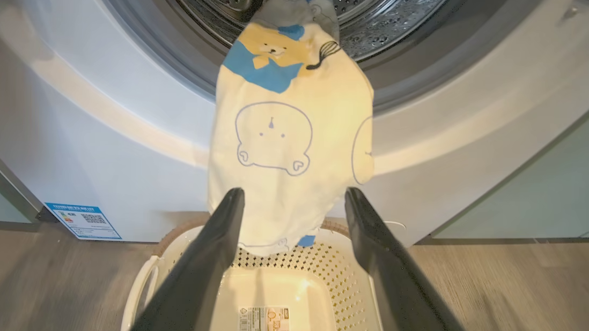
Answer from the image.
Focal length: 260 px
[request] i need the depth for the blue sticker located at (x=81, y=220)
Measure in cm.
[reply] around 37.6 centimetres
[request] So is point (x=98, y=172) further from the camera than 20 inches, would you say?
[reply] no
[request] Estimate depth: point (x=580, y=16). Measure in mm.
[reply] around 191 millimetres
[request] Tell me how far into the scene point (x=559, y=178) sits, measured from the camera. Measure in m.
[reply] around 0.358 metres
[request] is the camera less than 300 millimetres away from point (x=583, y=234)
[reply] no
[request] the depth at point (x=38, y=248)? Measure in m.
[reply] around 0.438 metres
